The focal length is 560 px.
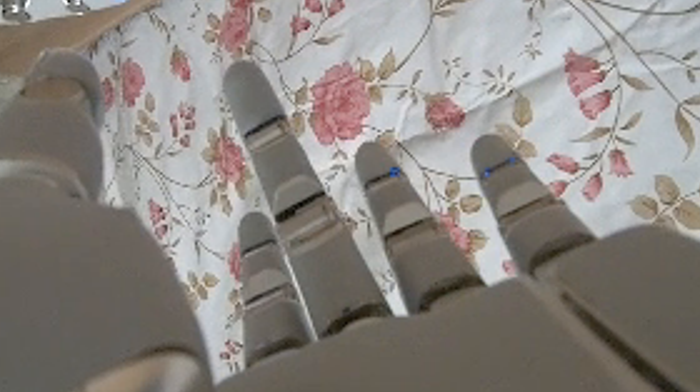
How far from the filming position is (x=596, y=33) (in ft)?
1.547

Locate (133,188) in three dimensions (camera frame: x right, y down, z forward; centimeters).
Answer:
(-33.5, -1.1, 81.8)

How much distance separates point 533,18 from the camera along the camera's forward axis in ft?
1.630

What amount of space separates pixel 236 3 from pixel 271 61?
0.320 feet

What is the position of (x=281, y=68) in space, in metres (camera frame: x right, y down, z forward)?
(-0.087, -0.141, 0.659)

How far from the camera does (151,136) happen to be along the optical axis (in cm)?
79.2

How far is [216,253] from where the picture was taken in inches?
29.48

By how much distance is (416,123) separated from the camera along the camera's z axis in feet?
1.874

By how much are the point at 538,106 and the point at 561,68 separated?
33 mm

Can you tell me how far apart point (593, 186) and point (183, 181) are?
1.712 feet

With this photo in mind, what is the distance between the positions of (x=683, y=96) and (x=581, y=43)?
0.082 metres

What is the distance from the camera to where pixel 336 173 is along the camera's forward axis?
0.624 m

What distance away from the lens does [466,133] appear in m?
0.538

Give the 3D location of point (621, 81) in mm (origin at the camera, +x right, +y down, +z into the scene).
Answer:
(208, -84, 464)

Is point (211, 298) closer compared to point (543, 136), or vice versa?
point (543, 136)

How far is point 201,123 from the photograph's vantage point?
29.51 inches

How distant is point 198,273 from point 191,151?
6.26 inches

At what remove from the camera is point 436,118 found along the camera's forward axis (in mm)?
558

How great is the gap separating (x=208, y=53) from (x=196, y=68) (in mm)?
29
